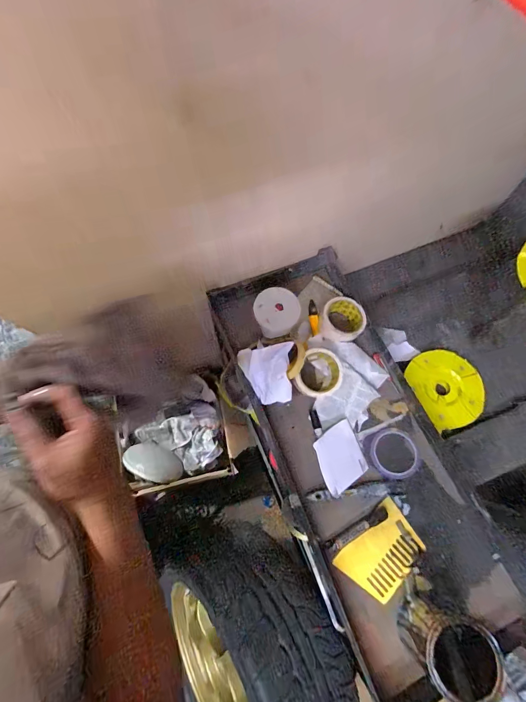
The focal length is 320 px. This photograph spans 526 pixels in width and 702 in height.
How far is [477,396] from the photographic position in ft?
2.471

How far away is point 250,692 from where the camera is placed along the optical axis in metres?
0.752

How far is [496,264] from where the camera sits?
0.814 metres

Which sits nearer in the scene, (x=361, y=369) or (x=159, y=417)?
(x=361, y=369)

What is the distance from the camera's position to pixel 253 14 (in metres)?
0.358

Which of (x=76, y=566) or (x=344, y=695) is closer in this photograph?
(x=76, y=566)

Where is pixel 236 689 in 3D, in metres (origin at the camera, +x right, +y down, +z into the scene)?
(-0.063, 0.801, 0.768)

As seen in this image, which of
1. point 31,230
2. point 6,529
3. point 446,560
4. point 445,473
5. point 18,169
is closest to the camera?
point 6,529

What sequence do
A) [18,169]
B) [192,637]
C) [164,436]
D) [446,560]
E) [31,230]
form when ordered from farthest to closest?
[164,436] > [192,637] > [446,560] > [31,230] > [18,169]

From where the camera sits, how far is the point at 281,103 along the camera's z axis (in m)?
0.475

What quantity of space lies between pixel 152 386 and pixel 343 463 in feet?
2.313

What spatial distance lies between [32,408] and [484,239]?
3.301ft

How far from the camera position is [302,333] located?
2.454ft

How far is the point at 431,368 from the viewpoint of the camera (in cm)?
78.2

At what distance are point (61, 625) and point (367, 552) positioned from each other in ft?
1.605

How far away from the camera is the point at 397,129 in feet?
1.935

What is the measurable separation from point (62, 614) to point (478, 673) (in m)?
0.536

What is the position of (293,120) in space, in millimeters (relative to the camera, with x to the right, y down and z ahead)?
(47, -359, 506)

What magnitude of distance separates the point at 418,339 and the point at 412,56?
59.0 cm

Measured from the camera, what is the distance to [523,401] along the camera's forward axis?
773mm

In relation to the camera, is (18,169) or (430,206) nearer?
(18,169)

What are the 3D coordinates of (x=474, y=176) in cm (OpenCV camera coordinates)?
(49.6, -41.0, 75.9)

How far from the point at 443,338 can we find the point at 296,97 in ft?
2.175
